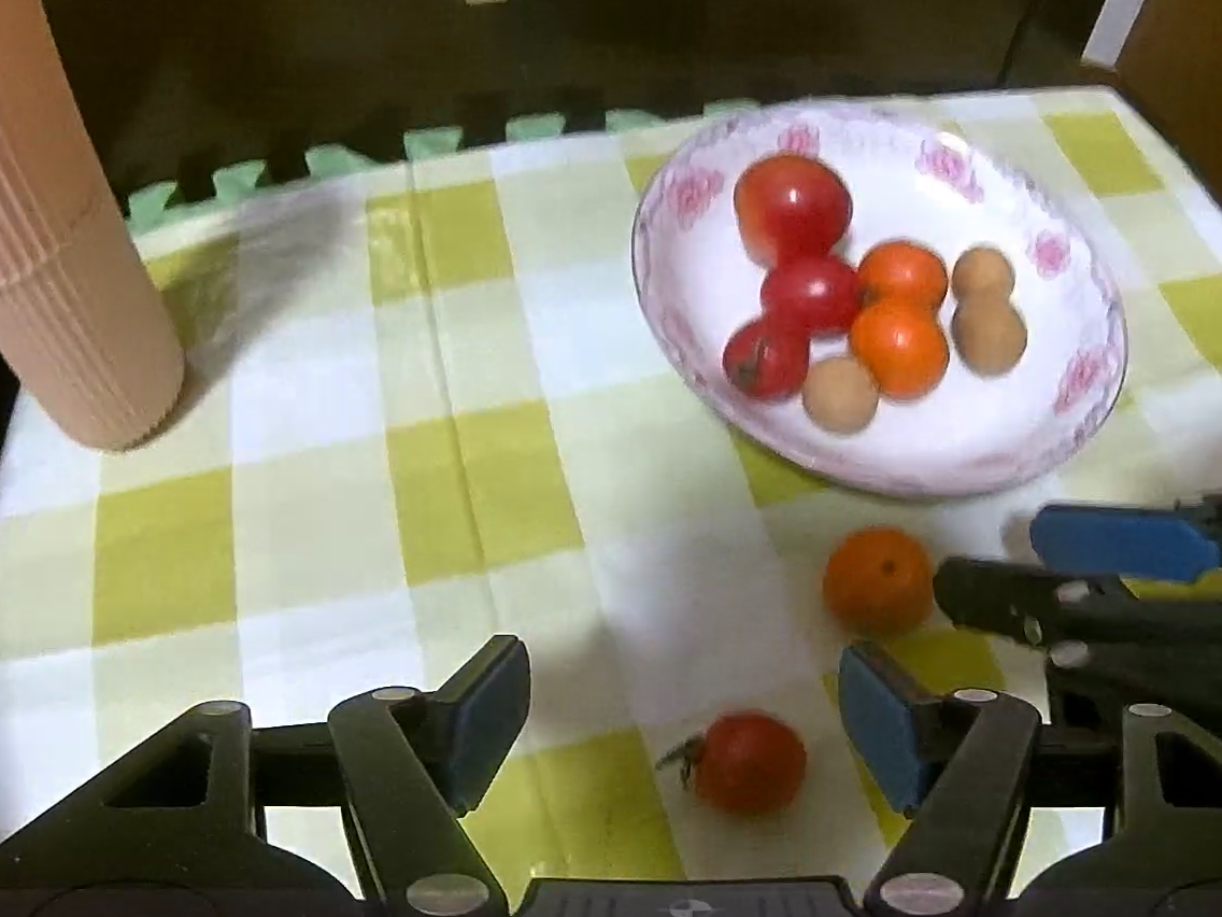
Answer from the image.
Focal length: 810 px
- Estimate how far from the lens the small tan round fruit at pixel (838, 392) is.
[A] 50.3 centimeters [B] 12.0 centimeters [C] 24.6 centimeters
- [C] 24.6 centimeters
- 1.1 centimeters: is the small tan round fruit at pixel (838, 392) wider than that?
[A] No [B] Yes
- [B] Yes
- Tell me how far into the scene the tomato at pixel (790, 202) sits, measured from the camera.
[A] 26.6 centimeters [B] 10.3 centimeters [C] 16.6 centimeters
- [A] 26.6 centimeters
